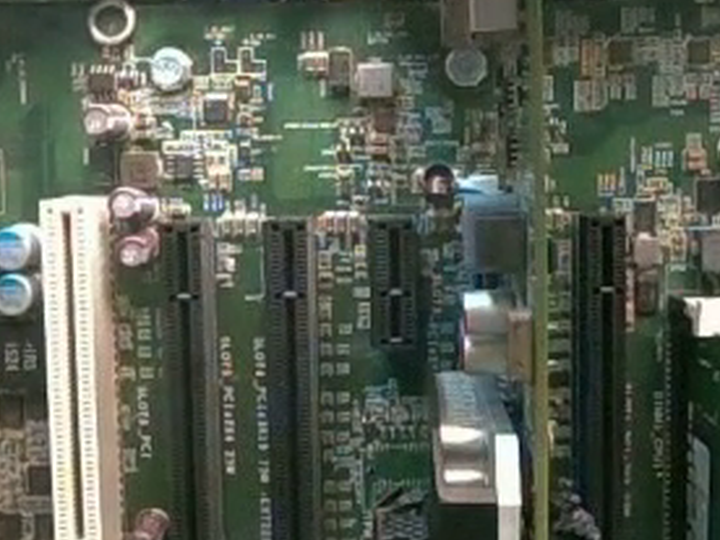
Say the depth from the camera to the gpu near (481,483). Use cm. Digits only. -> 13.0
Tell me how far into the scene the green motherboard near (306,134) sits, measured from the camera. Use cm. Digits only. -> 20.5
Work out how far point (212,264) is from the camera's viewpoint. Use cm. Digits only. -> 20.7
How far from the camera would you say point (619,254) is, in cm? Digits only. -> 20.0
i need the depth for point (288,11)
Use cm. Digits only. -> 20.3
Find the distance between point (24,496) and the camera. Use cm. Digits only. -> 21.5
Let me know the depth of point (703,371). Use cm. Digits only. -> 19.1
